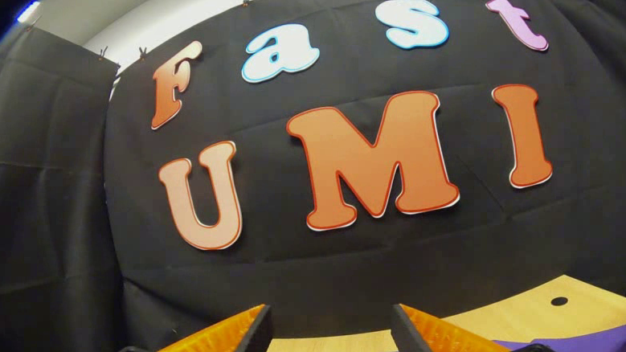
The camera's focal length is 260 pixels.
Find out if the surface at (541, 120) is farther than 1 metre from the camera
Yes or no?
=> no
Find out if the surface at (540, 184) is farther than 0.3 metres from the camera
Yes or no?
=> yes
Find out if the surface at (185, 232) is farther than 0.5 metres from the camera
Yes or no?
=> yes
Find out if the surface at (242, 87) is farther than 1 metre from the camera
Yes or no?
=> no
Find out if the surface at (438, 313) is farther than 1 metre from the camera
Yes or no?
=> no
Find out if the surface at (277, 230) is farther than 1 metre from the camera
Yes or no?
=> no
